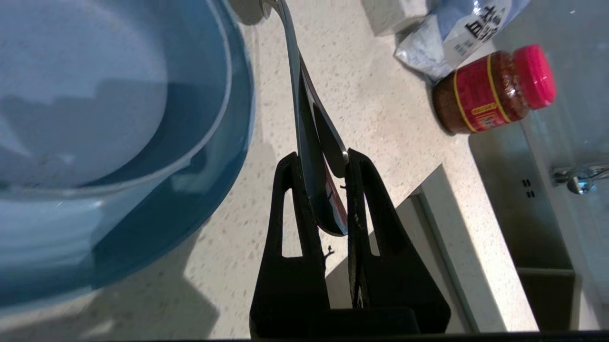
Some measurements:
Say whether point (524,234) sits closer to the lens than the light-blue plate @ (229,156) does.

No.

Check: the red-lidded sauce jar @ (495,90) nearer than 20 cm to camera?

No.

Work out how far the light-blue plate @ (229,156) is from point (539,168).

They're about 80.5 cm apart.

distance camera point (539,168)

Its depth is about 70.5 cm.

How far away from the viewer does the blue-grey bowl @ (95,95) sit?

Its depth is about 14.3 cm.

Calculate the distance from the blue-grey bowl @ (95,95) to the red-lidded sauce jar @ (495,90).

roughly 35.4 cm

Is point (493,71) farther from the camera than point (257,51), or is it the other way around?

Point (493,71) is more distant.

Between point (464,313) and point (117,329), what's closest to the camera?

Point (117,329), it seems.

